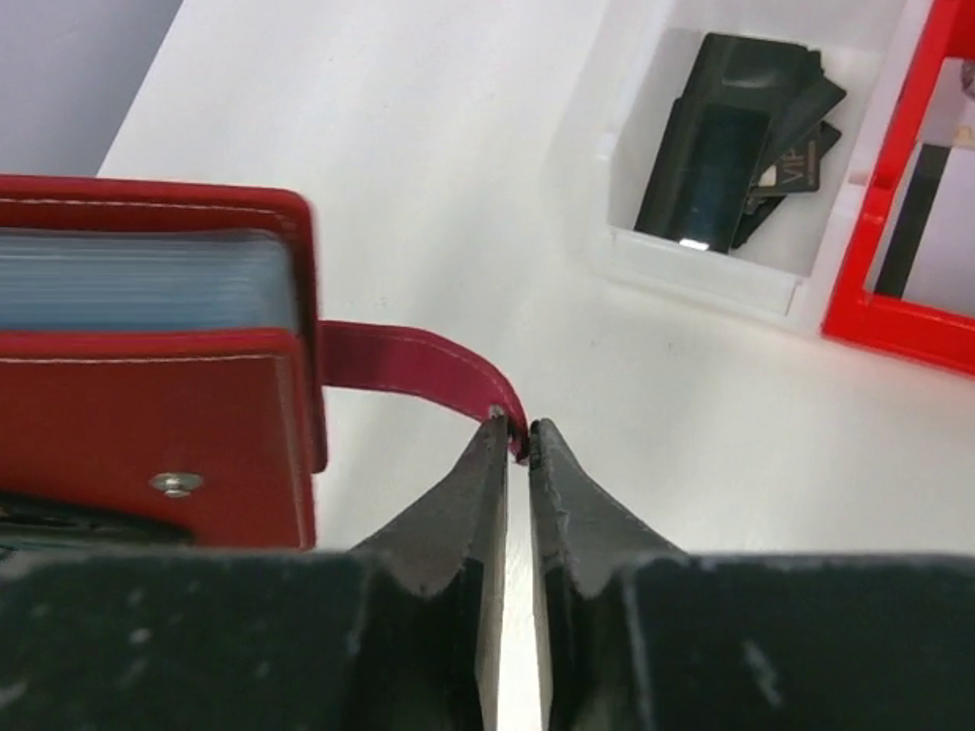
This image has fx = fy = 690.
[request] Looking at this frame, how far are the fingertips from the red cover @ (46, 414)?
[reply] 85 mm
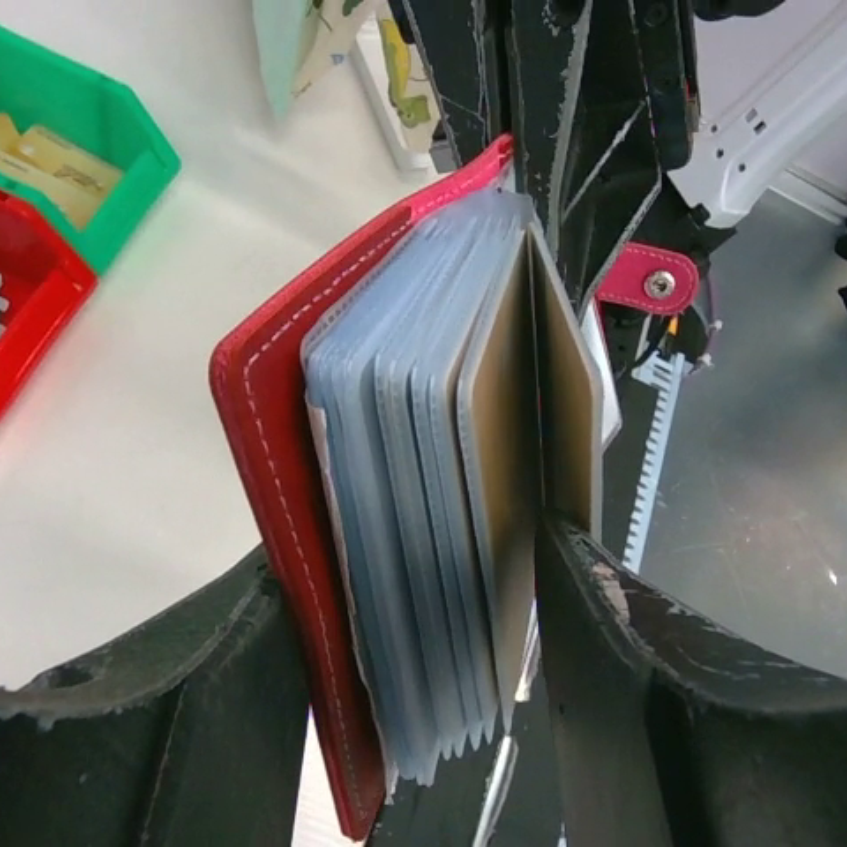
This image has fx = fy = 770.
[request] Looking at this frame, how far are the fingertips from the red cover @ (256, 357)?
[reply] 64 mm
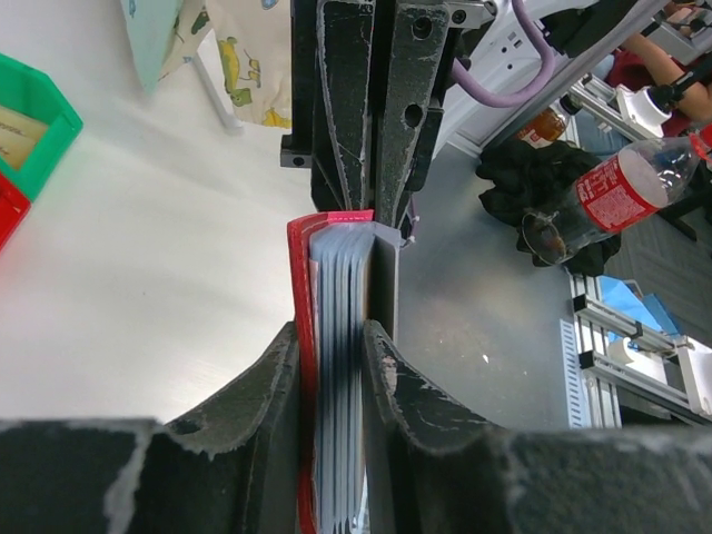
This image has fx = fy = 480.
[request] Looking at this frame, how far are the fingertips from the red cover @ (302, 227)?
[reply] 32 mm
